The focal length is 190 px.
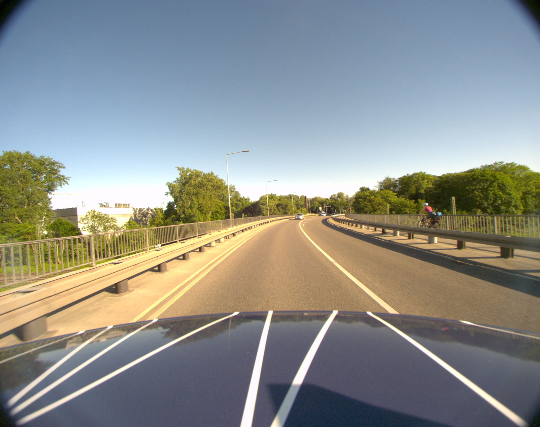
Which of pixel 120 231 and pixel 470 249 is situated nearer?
pixel 470 249

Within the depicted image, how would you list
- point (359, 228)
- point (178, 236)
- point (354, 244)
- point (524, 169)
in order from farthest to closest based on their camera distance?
1. point (524, 169)
2. point (359, 228)
3. point (178, 236)
4. point (354, 244)

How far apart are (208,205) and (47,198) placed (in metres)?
63.4

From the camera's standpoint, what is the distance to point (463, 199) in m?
67.0

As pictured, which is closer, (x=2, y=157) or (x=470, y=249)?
(x=470, y=249)

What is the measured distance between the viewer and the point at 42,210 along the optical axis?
6394 cm

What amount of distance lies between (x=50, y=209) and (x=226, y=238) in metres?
102

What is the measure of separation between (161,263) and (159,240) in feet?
17.7

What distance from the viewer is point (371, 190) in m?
77.3

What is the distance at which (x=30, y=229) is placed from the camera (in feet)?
171

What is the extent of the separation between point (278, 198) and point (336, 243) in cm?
6072

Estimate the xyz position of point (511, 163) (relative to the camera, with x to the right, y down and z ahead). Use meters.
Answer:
(88.03, -18.06, 69.82)

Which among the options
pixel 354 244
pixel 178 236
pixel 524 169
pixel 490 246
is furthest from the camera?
pixel 524 169

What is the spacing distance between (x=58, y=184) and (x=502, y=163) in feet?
549

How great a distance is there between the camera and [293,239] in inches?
475

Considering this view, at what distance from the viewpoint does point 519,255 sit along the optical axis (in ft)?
15.7

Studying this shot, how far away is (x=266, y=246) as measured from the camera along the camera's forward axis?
383 inches

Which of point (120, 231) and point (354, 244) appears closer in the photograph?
point (354, 244)

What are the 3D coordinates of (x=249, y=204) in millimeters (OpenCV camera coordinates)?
(-8395, -3659, 76023)

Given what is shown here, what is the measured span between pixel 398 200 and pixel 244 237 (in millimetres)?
78495

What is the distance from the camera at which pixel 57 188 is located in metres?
72.9

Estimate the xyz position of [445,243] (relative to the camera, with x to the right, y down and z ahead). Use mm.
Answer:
(7728, 1318, 8440)

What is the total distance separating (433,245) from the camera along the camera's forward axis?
7.90 metres
